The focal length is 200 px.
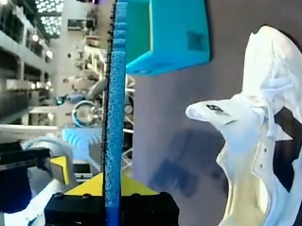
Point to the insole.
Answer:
(114, 106)

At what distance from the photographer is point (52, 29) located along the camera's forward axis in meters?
6.442

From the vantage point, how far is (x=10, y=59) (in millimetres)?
6083

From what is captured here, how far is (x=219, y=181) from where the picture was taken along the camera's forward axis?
0.388m

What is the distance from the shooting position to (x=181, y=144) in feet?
1.802

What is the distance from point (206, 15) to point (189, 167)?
372 mm

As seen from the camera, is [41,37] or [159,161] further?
[41,37]

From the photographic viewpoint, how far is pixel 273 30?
212mm

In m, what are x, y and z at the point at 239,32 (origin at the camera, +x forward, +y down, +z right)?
(0.326, -0.144, 0.173)

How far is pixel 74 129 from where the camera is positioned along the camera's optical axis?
3.127 m

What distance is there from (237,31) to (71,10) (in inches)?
293.59

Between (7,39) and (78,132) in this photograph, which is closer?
(78,132)

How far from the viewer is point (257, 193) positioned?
0.232 meters

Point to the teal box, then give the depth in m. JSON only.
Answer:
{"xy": [172, 10], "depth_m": 0.374}

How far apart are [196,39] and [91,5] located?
7.324 m

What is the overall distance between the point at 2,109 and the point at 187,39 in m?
7.833

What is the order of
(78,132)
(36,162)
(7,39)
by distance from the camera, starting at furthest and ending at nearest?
(7,39) > (78,132) > (36,162)

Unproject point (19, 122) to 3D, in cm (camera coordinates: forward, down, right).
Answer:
(622.4, 42.0, -482.2)

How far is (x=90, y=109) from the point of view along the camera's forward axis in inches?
125.93
